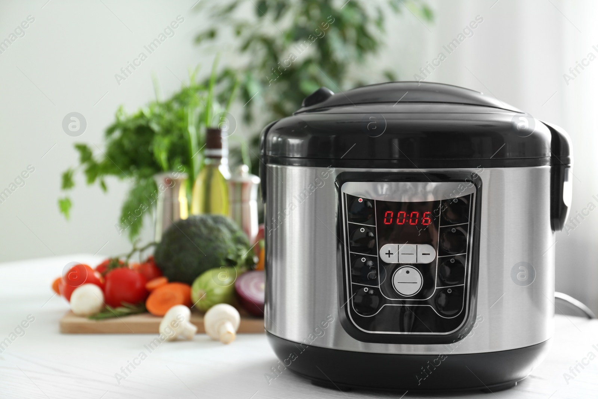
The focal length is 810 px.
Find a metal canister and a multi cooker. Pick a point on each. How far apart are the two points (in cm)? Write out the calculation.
Metal canister: at (244, 200), depth ≈ 127.4 cm
Multi cooker: at (411, 237), depth ≈ 82.3 cm
Difference across the image ≈ 20.3 cm
Depth difference = 127.4 − 82.3 = 45.1 cm
Total distance = √(difference across the image² + depth difference²) = √(20.3² + 45.1²) = 49.5 cm
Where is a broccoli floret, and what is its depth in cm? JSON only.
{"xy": [202, 247], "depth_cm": 112.6}
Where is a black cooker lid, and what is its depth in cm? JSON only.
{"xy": [411, 129], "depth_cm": 81.0}
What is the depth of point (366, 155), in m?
0.817
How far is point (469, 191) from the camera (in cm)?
81.4
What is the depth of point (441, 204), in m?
0.819
